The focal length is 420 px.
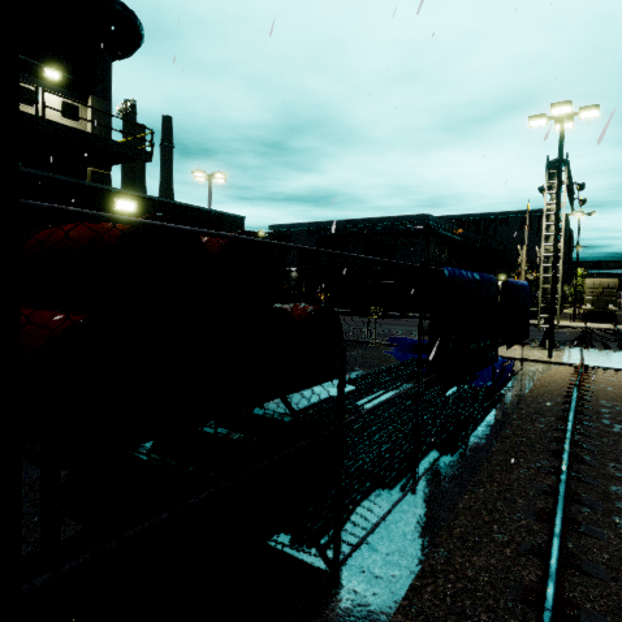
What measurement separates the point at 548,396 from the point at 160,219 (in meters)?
11.4

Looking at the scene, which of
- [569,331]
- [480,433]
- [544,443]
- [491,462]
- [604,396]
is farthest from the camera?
[569,331]

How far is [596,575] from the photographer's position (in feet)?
12.8

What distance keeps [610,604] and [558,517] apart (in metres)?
1.00

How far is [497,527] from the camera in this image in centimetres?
477

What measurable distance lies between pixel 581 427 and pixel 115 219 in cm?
928

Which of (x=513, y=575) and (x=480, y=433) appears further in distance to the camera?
(x=480, y=433)

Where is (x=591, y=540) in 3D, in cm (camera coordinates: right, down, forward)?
(307, 250, 447)

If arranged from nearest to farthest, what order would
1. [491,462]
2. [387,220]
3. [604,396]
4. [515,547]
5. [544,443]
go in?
1. [515,547]
2. [491,462]
3. [544,443]
4. [604,396]
5. [387,220]

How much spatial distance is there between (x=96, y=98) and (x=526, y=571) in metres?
21.2

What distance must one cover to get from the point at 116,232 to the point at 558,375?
1506cm

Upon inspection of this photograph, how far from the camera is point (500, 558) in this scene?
4192 mm

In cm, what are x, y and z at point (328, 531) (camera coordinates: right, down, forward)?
(21, 253, 482)

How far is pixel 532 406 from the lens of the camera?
9.88 m

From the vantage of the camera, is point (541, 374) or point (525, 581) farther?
point (541, 374)

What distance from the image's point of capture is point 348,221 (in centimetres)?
4885

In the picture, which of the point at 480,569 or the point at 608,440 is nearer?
the point at 480,569

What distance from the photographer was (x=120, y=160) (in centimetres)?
1725

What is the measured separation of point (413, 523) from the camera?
16.6ft

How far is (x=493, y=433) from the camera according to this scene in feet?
27.0

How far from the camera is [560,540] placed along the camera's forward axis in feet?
13.5

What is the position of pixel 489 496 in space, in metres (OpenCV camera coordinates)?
(2.41, 2.49, 5.56)

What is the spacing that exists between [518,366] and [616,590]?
470 inches
